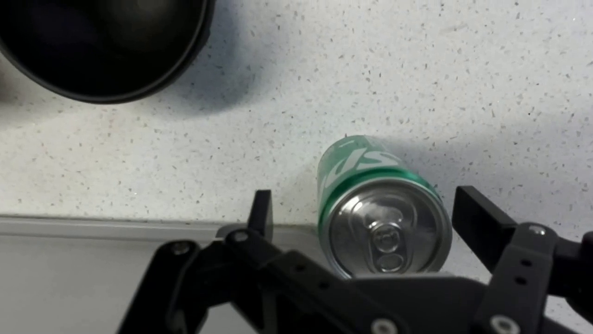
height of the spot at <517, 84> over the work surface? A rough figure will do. 0 cm.
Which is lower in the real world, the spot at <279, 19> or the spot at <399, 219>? The spot at <279, 19>.
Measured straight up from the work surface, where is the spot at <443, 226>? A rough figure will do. 10 cm.
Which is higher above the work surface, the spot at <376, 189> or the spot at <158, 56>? The spot at <376, 189>.
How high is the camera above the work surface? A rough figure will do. 23 cm.
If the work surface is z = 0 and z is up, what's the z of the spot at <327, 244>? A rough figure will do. 10 cm.
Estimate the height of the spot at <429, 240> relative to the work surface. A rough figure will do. 10 cm.
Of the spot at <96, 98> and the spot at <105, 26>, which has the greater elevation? The spot at <96, 98>.
